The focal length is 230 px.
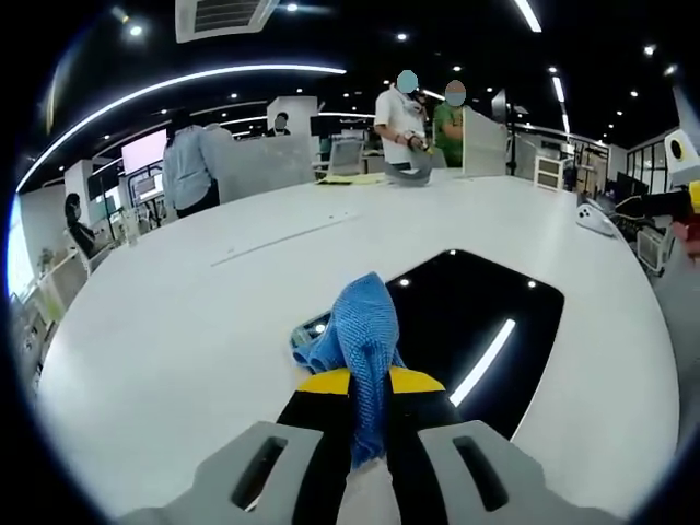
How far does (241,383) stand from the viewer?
0.417 ft

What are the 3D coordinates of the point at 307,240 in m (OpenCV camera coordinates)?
(-0.084, -0.042, 0.343)

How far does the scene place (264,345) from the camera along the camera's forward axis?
0.160 metres

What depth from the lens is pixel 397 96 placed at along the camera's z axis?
1288 millimetres

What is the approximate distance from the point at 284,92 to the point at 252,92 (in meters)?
0.854

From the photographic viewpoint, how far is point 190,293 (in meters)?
0.224

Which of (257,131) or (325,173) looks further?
(257,131)

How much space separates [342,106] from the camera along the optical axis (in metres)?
5.007

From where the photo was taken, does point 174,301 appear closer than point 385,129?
Yes

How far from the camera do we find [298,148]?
975 mm

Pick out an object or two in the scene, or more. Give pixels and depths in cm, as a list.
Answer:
- cleaning cloth [361, 327]: 11.8 cm

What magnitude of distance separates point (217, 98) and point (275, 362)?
19.485 feet

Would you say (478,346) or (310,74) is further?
(310,74)

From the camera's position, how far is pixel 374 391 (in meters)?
0.092

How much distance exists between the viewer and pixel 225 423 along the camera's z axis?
0.321 feet

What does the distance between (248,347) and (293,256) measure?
15.8cm

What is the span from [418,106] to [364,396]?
179.7 cm

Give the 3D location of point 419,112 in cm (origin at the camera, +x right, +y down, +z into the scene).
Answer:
(41.0, -114.0, 137.7)
